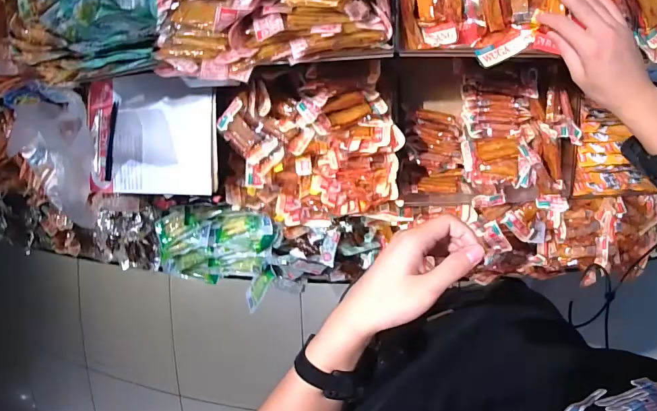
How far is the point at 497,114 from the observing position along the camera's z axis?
64.9 centimetres

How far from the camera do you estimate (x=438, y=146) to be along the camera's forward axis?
2.247 ft

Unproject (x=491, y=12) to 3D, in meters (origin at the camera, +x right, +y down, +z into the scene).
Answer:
(0.173, -0.210, 0.392)

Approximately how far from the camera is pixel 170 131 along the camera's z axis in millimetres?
656

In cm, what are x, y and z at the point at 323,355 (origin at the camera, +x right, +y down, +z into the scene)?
(-0.9, 13.7, 36.1)

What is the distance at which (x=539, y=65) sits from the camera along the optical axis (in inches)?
22.80

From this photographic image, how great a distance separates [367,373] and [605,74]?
1.232ft

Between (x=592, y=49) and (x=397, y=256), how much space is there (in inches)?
10.65

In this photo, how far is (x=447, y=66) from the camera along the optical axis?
73.9 centimetres

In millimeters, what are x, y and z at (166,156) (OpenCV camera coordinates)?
(-276, -72, 660)

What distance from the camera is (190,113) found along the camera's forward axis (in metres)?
0.644

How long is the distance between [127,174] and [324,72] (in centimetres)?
40.1

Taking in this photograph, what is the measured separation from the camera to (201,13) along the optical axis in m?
0.442

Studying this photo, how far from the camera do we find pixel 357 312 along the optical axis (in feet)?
1.149

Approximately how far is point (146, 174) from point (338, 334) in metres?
0.481

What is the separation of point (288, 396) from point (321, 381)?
41 millimetres

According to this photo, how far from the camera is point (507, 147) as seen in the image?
642 millimetres

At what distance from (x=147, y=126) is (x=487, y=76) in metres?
0.585
